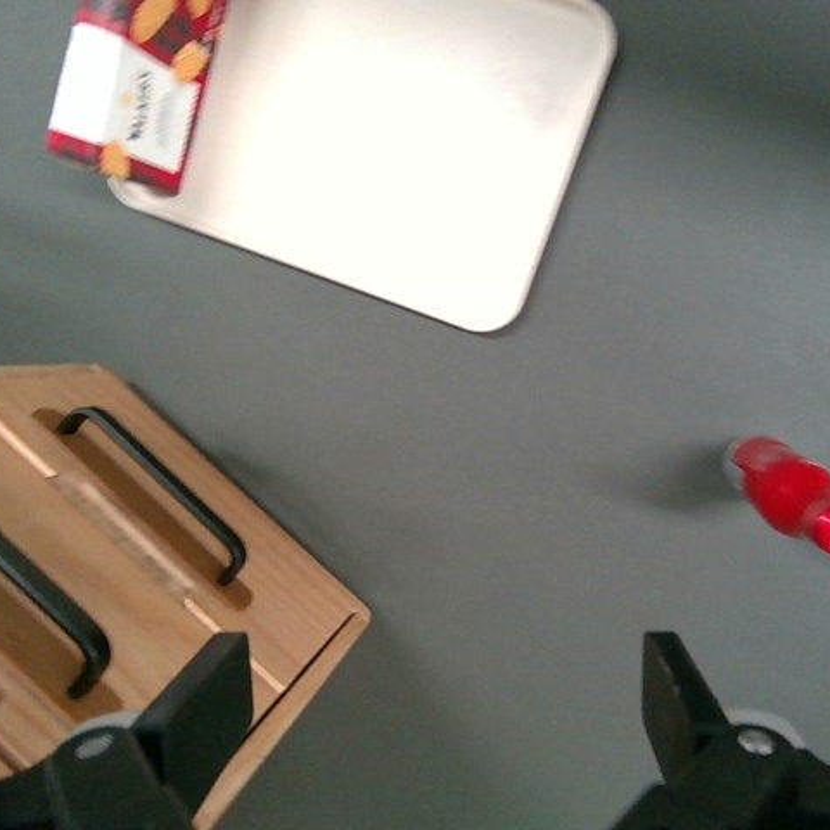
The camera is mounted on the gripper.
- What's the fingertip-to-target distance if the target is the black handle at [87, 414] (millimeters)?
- about 426 millimeters
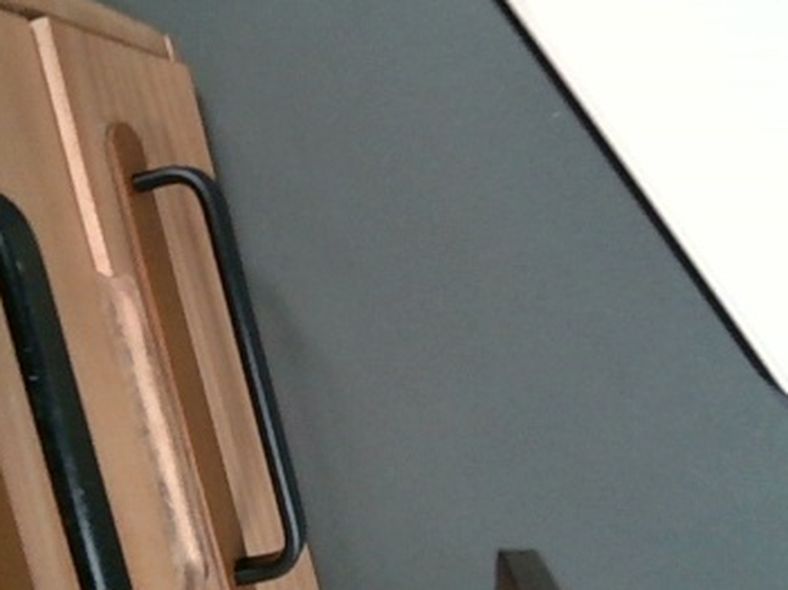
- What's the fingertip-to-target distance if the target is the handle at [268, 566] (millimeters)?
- about 199 millimeters
